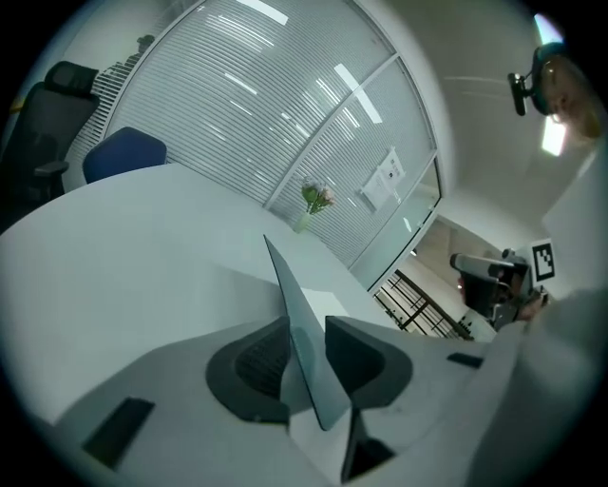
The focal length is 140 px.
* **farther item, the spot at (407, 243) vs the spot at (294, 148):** The spot at (407, 243).
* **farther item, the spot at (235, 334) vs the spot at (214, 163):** The spot at (214, 163).
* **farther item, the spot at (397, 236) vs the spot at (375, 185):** The spot at (397, 236).
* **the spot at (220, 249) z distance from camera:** 26.6 centimeters.
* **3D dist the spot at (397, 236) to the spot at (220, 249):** 199.7 centimeters.
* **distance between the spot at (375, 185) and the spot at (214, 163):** 114.7 centimeters.
